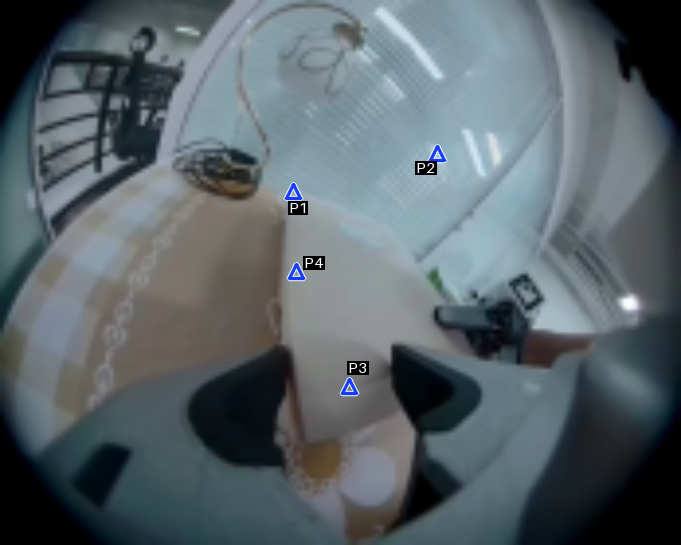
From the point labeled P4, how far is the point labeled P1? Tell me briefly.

418 mm

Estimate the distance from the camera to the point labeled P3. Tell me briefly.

Roughly 82 mm from the viewpoint.

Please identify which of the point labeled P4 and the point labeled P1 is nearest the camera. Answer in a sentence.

The point labeled P4 is closer.

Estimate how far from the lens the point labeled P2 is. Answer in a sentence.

It's roughly 447 mm from the lens.

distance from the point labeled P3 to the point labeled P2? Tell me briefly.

Around 691 mm.

